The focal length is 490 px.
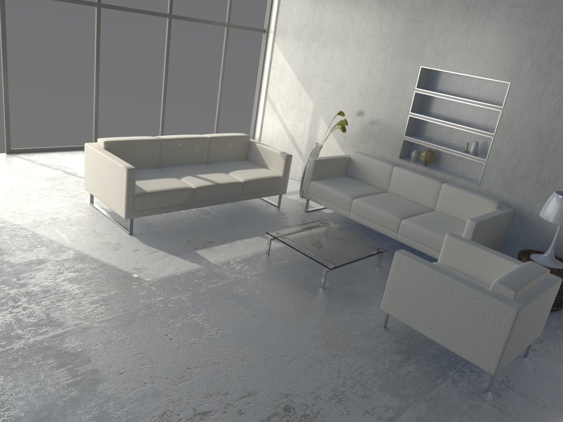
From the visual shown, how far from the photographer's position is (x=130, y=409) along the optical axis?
234 cm

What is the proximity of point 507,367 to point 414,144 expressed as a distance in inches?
112

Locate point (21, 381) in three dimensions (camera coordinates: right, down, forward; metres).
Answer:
(-1.28, 0.84, 2.39)

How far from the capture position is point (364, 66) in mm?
5467

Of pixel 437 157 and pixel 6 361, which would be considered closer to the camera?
pixel 6 361

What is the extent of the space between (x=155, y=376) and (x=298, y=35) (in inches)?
187

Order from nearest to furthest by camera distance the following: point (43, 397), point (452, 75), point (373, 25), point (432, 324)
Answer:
point (43, 397), point (432, 324), point (452, 75), point (373, 25)

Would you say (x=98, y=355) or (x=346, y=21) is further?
(x=346, y=21)

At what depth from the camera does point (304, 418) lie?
245cm

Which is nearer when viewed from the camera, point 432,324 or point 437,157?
point 432,324

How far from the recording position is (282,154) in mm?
5137

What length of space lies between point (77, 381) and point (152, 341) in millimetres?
481

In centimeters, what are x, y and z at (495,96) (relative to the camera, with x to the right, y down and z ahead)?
(206, -110, 471)

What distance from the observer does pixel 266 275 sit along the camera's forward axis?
150 inches

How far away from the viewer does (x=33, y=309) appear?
295 cm

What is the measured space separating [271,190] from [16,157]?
295cm

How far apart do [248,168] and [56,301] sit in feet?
8.44

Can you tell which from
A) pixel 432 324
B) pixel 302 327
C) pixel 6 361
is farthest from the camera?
pixel 302 327

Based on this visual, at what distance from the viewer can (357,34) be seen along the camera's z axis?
548cm

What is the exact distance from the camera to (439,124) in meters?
5.16

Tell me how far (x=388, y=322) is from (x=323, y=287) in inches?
22.4

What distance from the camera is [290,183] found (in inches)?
245

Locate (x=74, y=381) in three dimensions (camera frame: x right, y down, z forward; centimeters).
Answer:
(-104, 86, 245)
